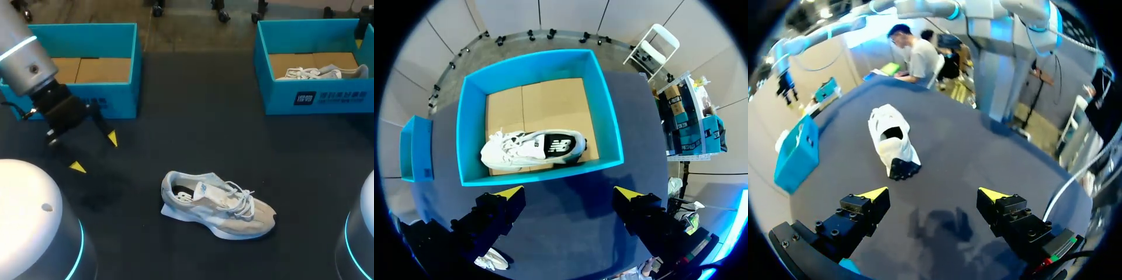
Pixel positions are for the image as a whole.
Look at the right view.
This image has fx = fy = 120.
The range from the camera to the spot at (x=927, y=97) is 54.2 centimetres.
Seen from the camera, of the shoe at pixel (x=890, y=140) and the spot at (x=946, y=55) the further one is the spot at (x=946, y=55).
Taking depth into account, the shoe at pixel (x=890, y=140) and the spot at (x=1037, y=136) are 186.7 centimetres apart.
